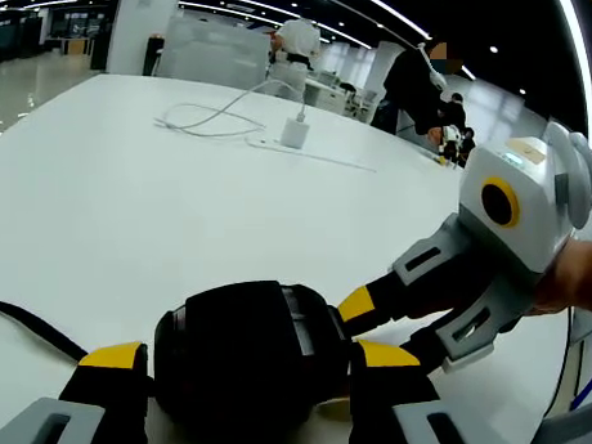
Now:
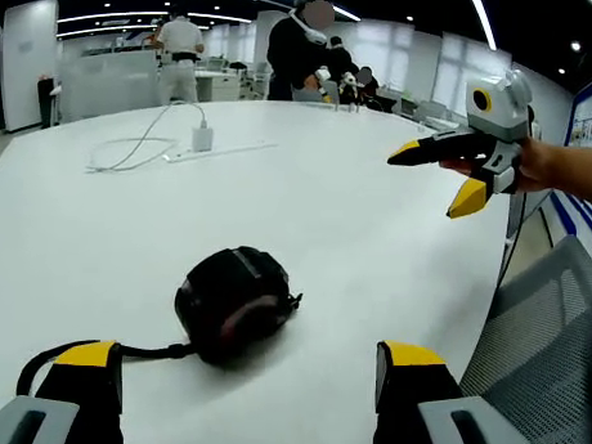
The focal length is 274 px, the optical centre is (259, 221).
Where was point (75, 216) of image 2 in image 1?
[115, 162]
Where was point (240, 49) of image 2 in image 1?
[353, 72]
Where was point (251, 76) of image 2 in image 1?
[358, 101]
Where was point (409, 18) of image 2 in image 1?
[522, 91]
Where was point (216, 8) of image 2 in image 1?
[341, 24]
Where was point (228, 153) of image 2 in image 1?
[318, 159]
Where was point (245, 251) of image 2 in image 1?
[301, 295]
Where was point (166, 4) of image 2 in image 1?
[293, 5]
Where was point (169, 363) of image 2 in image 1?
hidden
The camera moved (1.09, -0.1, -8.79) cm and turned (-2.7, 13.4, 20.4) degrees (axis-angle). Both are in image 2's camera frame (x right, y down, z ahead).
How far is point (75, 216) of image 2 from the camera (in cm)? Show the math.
Same point in image 1: (115, 162)
Lens distortion: too large to triangulate
Depth by eye ≈ 33.5 cm
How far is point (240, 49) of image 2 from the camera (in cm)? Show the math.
Same point in image 1: (353, 72)
Lens distortion: too large to triangulate
Depth by eye ≈ 558.0 cm
